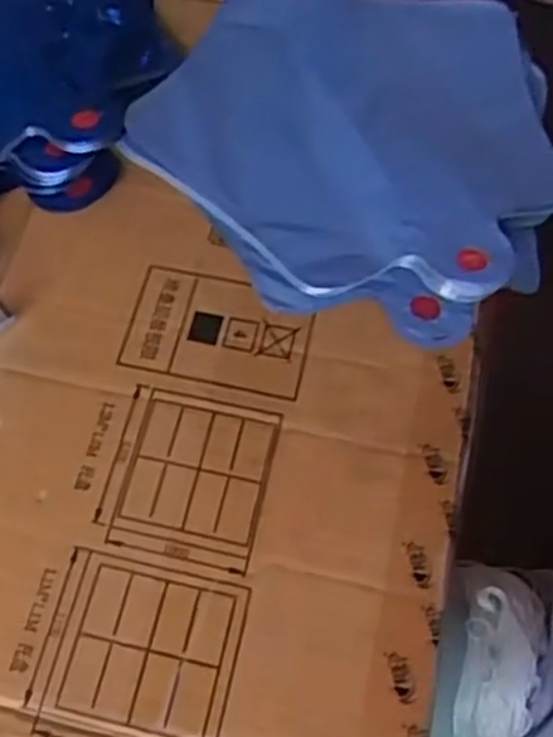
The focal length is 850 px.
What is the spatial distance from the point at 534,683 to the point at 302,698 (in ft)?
0.698

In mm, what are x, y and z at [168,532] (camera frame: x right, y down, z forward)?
(-49, 74, 373)

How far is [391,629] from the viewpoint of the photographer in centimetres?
36.1

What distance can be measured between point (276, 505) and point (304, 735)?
0.103m

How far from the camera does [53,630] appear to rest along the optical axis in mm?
341

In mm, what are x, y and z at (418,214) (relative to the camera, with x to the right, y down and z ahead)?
(74, -79, 487)

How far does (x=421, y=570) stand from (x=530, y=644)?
0.173 meters

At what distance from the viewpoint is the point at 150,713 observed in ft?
1.073

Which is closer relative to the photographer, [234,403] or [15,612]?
[15,612]

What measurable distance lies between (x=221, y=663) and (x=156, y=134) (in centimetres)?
30.3

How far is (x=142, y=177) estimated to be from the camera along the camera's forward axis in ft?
1.617

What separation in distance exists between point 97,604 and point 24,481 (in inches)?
2.76

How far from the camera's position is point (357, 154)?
1.689 feet

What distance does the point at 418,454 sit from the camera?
1.348ft

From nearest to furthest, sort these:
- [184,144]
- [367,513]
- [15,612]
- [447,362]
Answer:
[15,612], [367,513], [447,362], [184,144]

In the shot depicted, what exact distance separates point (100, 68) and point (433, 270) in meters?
0.243

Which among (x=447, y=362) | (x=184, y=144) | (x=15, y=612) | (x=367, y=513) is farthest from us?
(x=184, y=144)

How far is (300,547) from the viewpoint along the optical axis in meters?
0.376

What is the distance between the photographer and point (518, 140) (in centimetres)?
53.5

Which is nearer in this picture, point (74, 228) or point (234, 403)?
point (234, 403)

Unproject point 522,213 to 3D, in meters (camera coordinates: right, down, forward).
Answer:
(0.131, -0.081, 0.501)

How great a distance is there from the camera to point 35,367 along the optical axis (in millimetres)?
417

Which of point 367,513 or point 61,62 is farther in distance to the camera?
point 61,62
